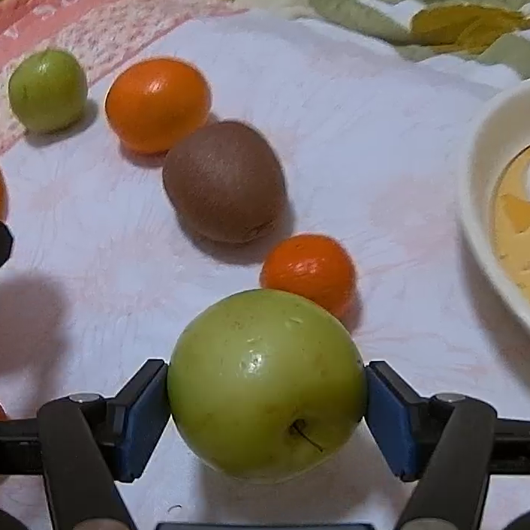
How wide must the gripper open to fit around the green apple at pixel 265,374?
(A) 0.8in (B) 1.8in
B
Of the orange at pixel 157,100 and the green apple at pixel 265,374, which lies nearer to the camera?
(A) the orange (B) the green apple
B
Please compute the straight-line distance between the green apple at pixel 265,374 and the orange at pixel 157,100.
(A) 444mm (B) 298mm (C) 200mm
C
